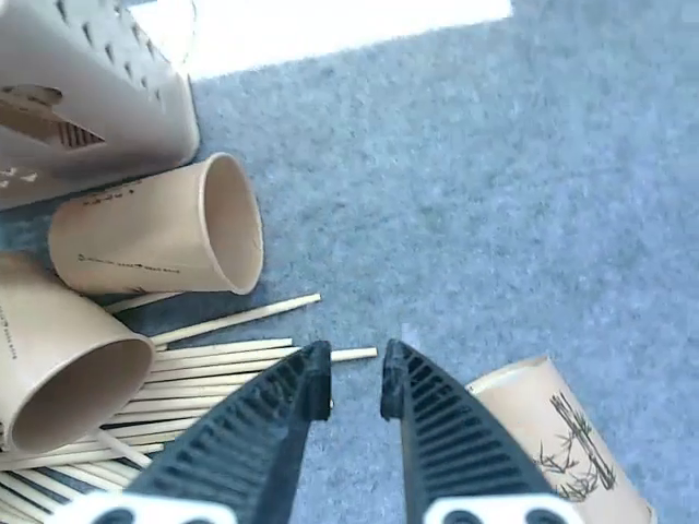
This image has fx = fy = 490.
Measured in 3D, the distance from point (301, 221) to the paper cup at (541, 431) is 6.7 inches.
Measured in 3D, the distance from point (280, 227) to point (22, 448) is 6.5 inches.
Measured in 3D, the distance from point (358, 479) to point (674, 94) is 11.5 inches.
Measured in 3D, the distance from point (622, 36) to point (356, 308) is 8.9 inches.
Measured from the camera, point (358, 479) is 11.3 inches away.
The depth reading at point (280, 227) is 11.5 inches.
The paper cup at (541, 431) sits 9.0 inches from the camera.
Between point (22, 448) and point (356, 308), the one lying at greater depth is point (356, 308).
